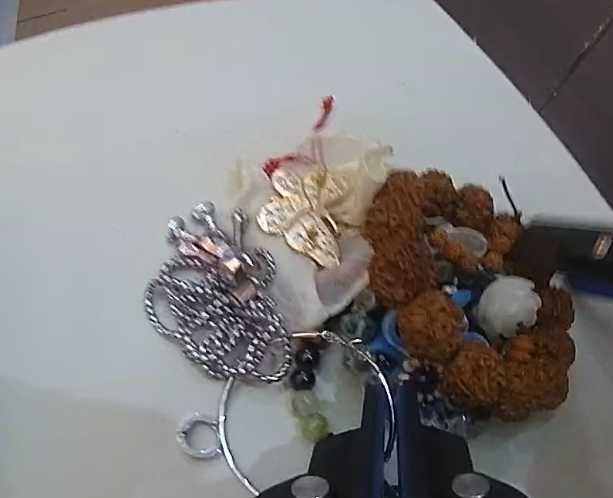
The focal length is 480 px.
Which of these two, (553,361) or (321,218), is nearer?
(553,361)

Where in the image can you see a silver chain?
(217, 311)

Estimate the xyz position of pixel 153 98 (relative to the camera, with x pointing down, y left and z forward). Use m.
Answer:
(-0.063, 0.066, 0.186)

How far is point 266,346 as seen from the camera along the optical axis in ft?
0.467

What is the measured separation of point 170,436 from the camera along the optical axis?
0.125m

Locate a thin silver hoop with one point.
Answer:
(392,400)

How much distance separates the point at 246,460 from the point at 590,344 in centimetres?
14.2

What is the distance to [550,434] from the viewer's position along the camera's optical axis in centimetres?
14.5

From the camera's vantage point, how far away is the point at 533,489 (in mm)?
133

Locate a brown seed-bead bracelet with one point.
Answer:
(468, 354)

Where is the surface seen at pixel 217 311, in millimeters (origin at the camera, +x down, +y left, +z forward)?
(19, 28, 144)

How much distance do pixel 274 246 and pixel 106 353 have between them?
64 millimetres

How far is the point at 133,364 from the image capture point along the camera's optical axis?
0.437ft

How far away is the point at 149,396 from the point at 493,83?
0.759 ft

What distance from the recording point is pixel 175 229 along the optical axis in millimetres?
157

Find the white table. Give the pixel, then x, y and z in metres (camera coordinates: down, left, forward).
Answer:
(82,146), at (-0.040, 0.088, 0.167)

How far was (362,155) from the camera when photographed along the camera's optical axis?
183 mm

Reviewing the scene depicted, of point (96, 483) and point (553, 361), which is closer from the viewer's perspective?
point (96, 483)

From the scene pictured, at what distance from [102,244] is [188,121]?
63mm

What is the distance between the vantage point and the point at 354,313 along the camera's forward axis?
0.143 metres

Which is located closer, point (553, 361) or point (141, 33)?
point (553, 361)
